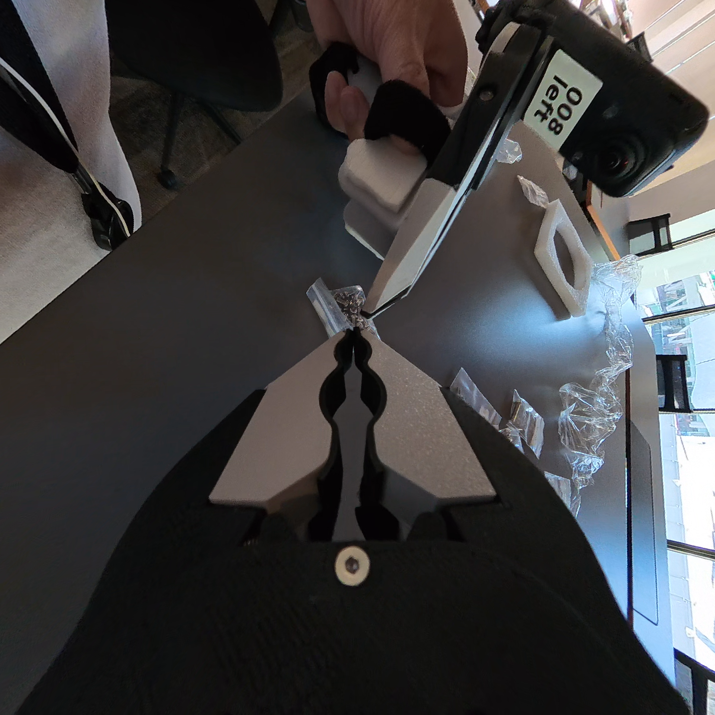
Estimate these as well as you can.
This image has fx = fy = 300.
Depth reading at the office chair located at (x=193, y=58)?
about 34.8 inches
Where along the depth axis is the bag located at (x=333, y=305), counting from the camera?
about 7.0 inches
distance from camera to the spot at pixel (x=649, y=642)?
about 14.6 inches
